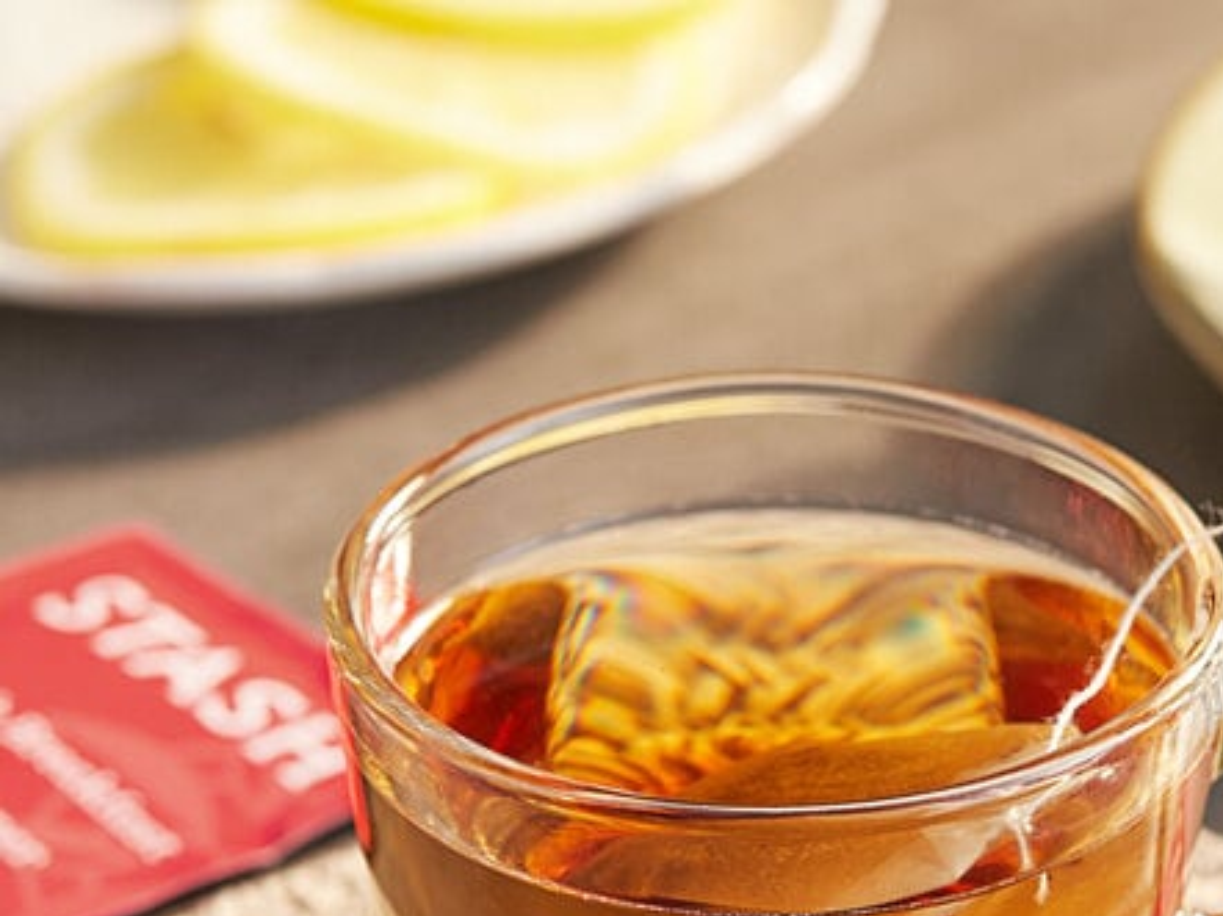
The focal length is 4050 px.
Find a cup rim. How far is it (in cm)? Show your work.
Pixel: (723, 405)
Edges: (325, 588), (1221, 571)
Size in pixels = √((1221 - 325)² + (588 - 571)²) = 896 px
Actual size ≈ 8.5 cm
Depth = focal length · actual size / size in pixels = 4050 · 8.5 / 896 = 38.4 cm
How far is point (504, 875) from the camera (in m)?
0.350
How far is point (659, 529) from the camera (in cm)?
40.5
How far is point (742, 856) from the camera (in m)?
0.339
